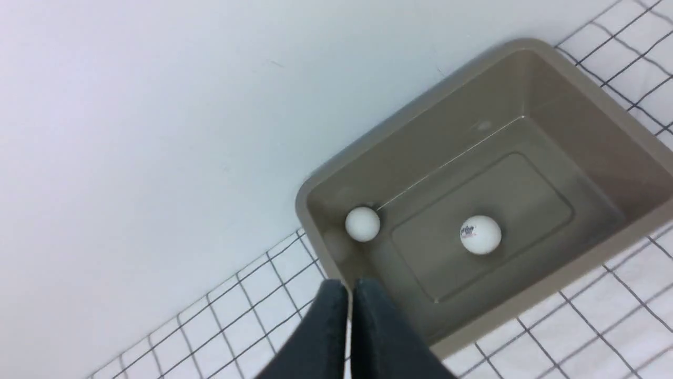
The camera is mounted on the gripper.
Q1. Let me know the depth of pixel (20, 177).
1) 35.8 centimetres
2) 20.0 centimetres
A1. 1) 35.8 centimetres

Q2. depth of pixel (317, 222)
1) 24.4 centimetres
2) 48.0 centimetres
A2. 2) 48.0 centimetres

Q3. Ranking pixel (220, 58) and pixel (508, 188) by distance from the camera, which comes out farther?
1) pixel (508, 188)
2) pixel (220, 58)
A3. 1) pixel (508, 188)

